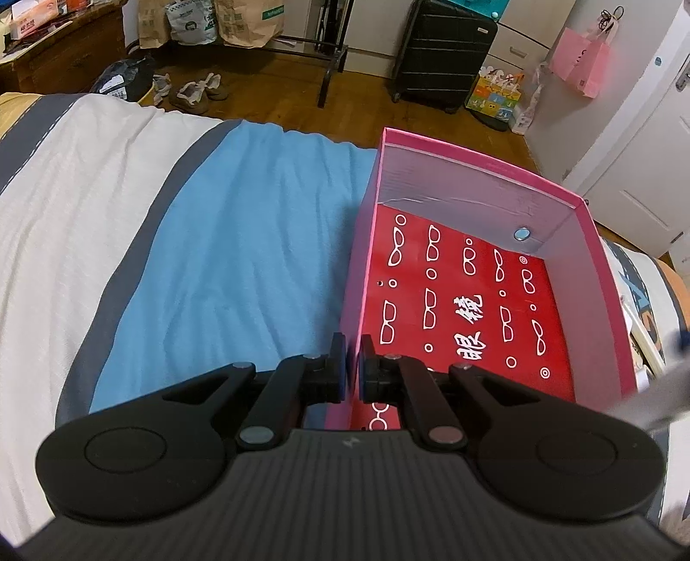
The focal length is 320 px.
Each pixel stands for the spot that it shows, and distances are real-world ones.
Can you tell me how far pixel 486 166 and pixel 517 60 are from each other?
1559mm

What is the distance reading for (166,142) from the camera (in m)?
0.332

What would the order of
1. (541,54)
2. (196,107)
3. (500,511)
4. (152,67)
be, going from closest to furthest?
1. (500,511)
2. (152,67)
3. (196,107)
4. (541,54)

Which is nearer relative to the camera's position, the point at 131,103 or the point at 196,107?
the point at 131,103

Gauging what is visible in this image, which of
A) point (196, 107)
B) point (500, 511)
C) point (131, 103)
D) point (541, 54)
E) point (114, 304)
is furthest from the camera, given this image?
point (541, 54)

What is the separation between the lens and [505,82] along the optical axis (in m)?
1.280

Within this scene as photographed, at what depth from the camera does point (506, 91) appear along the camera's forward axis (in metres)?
1.303

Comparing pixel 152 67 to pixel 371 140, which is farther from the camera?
pixel 371 140

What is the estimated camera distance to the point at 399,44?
48.85 inches

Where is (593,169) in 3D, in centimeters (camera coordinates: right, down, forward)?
(102.3, -41.1, 101.4)

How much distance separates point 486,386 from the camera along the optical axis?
0.263 feet

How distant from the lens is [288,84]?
1.218 m

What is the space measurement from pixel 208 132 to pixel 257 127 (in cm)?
6.4

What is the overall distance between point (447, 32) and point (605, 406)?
1358mm

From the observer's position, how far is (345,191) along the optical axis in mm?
338

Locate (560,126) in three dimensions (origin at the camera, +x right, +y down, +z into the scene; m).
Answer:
(0.975, -0.652, 1.146)

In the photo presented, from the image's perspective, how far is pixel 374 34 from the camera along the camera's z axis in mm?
1205

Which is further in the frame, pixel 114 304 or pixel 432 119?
pixel 432 119

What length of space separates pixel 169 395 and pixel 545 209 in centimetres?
31.6

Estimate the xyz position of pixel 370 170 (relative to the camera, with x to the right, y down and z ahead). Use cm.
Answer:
(2.6, -11.4, 36.5)

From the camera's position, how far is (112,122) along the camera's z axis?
0.334 metres

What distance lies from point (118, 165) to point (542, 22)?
176.0 cm

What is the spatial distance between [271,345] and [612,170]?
1467 millimetres
